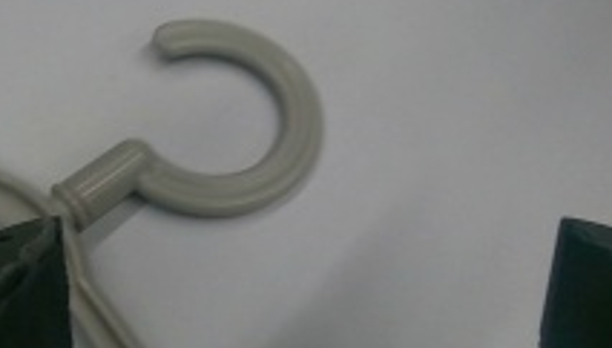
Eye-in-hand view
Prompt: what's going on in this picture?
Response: a greyish-beige hanger with a curved hook lies on a plain pale surface, with dark gripper fingers showing at the lower left and right edges.

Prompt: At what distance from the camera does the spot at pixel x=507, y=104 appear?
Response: 20.5 cm

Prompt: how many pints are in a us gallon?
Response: eight pints

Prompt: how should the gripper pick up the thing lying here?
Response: close the jaws gently around the straight neck so the curved part doesn't twist or snap.

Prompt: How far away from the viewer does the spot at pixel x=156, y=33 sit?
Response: 19.4 cm

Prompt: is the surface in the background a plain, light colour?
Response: yes, it's a plain pale grey or whitish surface.

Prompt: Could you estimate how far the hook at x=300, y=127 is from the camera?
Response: 18.6 cm

